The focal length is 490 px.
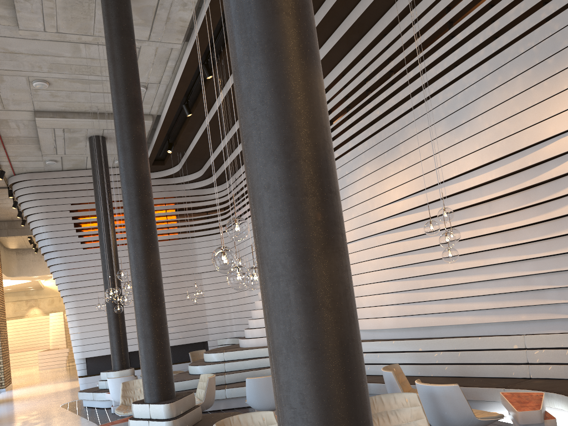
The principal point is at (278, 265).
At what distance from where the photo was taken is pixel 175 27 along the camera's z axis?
7.39 m

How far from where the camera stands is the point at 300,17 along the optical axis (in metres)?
1.93

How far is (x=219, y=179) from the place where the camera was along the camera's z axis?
13.9m

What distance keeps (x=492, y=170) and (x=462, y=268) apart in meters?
1.41

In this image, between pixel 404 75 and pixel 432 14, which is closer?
pixel 432 14

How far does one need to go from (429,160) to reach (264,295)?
485 cm

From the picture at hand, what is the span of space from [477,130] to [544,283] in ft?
6.16

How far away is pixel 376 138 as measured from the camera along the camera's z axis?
7.10m

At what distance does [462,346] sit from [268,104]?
5.53 metres

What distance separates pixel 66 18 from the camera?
6840 mm

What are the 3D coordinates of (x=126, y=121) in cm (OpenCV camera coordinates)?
(-188, -178, 604)

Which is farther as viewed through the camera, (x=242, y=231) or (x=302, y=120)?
(x=242, y=231)

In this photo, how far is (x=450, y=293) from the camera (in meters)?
6.50

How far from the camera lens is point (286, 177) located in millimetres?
1845

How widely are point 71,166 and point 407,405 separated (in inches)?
473

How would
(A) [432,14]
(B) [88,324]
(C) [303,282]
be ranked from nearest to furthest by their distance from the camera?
(C) [303,282] → (A) [432,14] → (B) [88,324]

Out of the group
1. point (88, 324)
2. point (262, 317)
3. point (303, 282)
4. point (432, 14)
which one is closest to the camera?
point (303, 282)

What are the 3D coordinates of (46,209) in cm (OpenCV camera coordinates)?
(-640, -155, 1351)

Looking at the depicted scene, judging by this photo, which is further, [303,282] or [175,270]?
[175,270]

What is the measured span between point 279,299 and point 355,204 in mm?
6132

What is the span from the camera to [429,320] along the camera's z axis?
6.84m

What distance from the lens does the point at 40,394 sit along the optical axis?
14.1 m

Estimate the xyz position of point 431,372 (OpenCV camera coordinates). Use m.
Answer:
(2.15, 1.50, 6.88)
